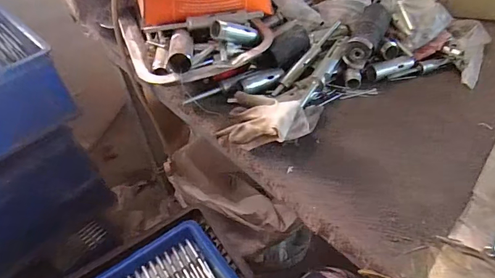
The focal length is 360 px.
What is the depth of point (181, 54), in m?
0.447
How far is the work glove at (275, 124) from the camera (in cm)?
42.8
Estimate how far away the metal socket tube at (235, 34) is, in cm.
48.0
